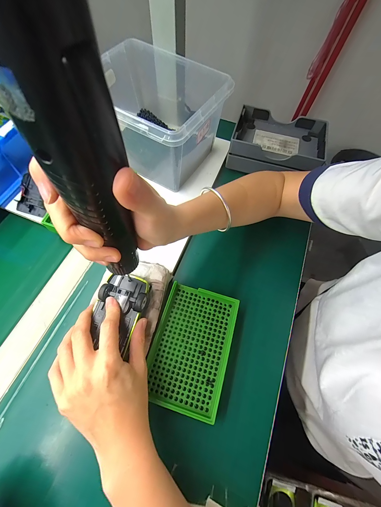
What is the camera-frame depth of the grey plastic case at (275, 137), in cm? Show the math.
Edge pixels: (230, 139), (326, 139)
True span parallel to the image plane ≈ 17.3 cm
Span in pixels = 326 - 230 = 96 px
Focal length ≈ 210 px
Distance = focal length × true span / span in pixels = 210 × 17.3 / 96 = 37.8 cm
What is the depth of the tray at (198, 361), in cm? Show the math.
Edge pixels: (203, 289), (177, 412)
True span parallel to the image plane ≈ 15.6 cm
Span in pixels = √((203 - 177)² + (412 - 289)²) = 126 px
Distance = focal length × true span / span in pixels = 210 × 15.6 / 126 = 26.0 cm
